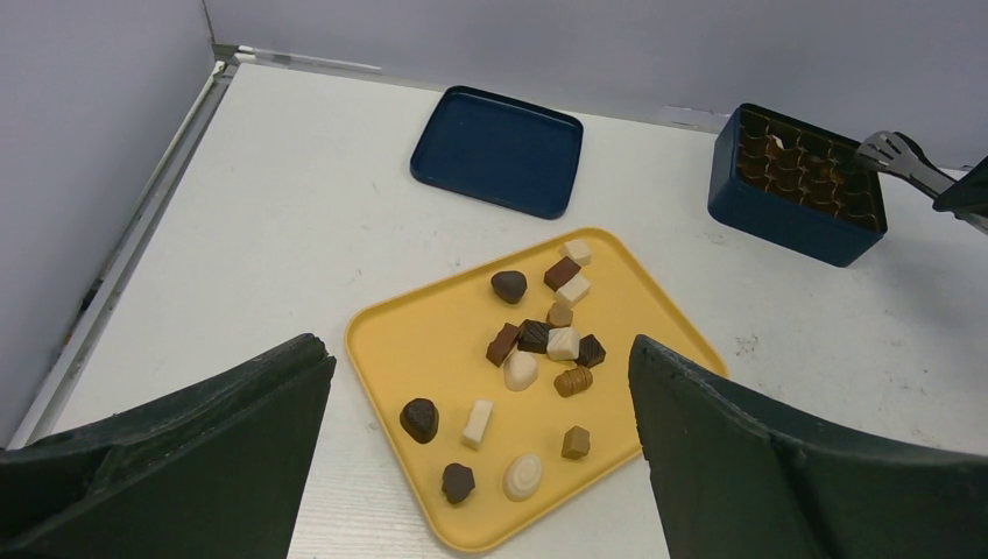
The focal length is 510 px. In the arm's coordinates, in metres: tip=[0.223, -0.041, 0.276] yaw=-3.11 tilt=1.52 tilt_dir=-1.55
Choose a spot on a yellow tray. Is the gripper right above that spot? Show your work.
Yellow tray: pixel (420, 337)
Going straight down, the gripper lands at: (420, 525)
Error right in the picture ~ -0.015 m
Error up in the picture ~ 0.155 m
Picture right, in the arm's axes = (cos(yaw), sin(yaw)) = (cos(-3.11), sin(-3.11)) = (-1.000, -0.032)
Picture up, in the arm's axes = (-sin(yaw), cos(yaw)) = (0.032, -1.000)
Move = error right * picture right + error up * picture up = -0.015 * (-1.000, -0.032) + 0.155 * (0.032, -1.000) = (0.020, -0.155) m
Target = tip + move = (0.223, -0.041) + (0.020, -0.155) = (0.243, -0.196) m
Length of the move = sqrt(0.020**2 + (-0.155)**2) = 0.156 m
Lined up (within 0.02 m)? 0.156 >= 0.02, so no
